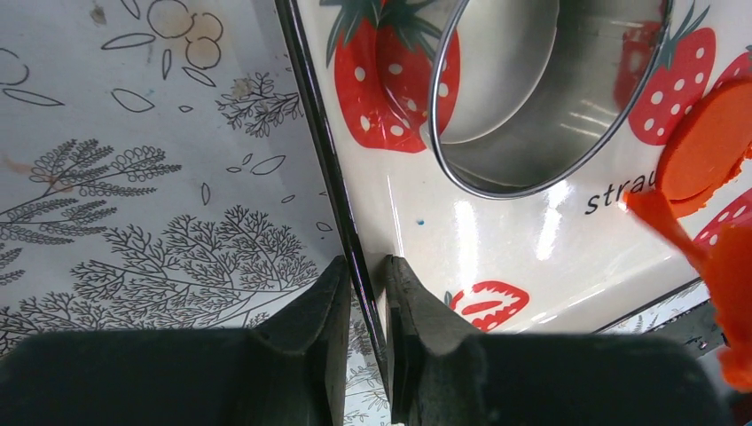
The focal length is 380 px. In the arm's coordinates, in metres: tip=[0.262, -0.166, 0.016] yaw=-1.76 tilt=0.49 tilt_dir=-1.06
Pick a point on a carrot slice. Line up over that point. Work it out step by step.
Carrot slice: pixel (711, 138)
Spot straight below the gripper: (369, 260)
Error right in the image ≈ 0.180 m
Error up in the image ≈ 0.029 m
Image right, in the arm's axes = (cos(yaw), sin(yaw)) = (cos(-1.76), sin(-1.76)) = (-0.188, -0.982)
Image up, in the arm's axes = (-sin(yaw), cos(yaw)) = (0.982, -0.188)
Move = error right × image right + error up × image up = 0.180 × (-0.188, -0.982) + 0.029 × (0.982, -0.188) = (-0.005, -0.182) m
Goal = tip + move = (0.262, -0.166) + (-0.005, -0.182) = (0.257, -0.348) m
Distance to move = √((-0.005)² + (-0.182)²) = 0.182 m
Lined up before moving (within 0.02 m)? 0.182 ≥ 0.02, so no
